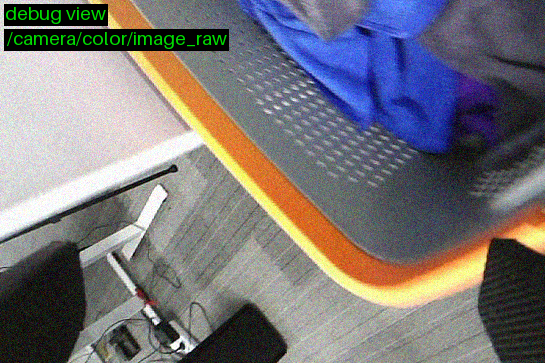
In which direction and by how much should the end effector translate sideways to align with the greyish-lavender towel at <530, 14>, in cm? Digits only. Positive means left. -15.0
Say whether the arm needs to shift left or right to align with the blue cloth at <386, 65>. right
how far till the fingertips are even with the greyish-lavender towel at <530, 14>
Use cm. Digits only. 20.6
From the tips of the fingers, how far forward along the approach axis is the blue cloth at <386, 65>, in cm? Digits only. 26.8
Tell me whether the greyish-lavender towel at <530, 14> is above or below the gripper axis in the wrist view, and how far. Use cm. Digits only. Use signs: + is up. 3.7
